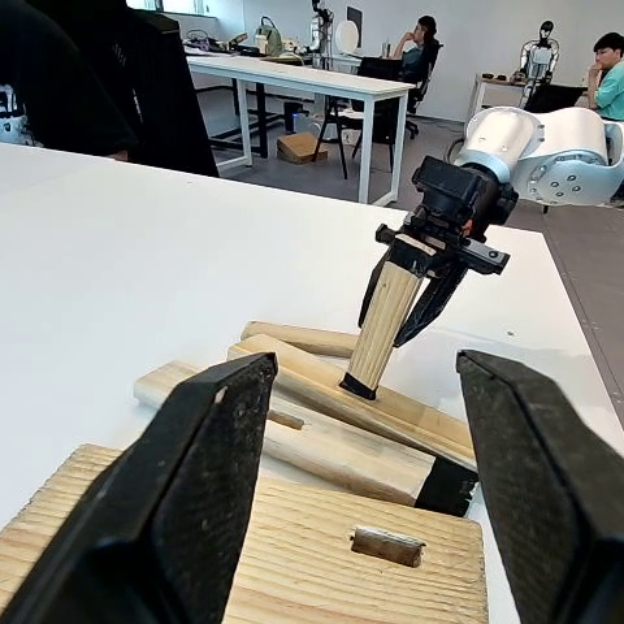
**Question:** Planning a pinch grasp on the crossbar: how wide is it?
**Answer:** 25 mm

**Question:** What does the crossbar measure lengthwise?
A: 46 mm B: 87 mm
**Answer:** B: 87 mm

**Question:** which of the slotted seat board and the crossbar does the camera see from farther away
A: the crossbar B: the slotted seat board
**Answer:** A: the crossbar

